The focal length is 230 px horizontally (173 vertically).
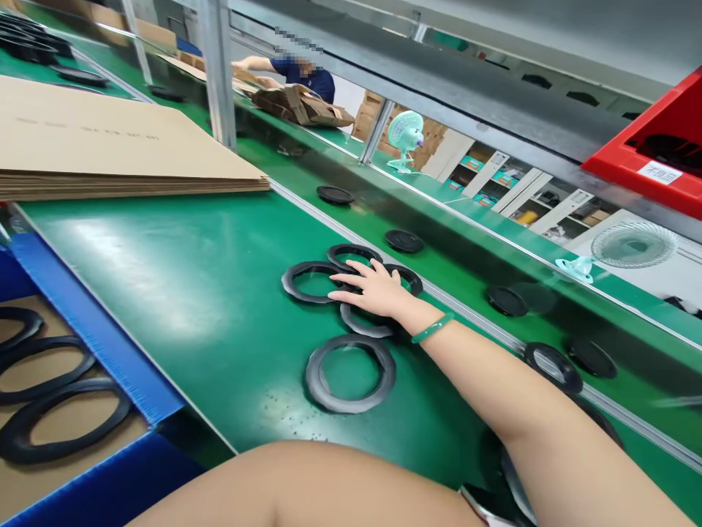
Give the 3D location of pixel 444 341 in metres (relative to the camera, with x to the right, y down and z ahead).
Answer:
(0.124, 0.138, 0.285)

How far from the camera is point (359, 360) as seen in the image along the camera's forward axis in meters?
0.337

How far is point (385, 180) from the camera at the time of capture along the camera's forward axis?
40.45 inches

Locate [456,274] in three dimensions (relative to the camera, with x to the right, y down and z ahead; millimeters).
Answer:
(283, 39, 568)

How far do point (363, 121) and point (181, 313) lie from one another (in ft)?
5.649

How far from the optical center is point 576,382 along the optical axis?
357mm

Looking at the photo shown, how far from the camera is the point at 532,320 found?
49.9 centimetres

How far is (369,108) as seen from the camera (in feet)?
4.813

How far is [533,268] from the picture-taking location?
2.838ft

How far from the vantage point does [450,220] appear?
2.830ft

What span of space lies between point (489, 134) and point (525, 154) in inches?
2.53

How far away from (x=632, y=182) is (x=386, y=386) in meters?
0.450

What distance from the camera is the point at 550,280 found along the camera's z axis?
88.4cm

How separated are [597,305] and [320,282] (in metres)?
1.034

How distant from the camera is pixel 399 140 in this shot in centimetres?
113.5

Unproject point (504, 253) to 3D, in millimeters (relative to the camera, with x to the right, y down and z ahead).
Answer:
(656, -57, 870)
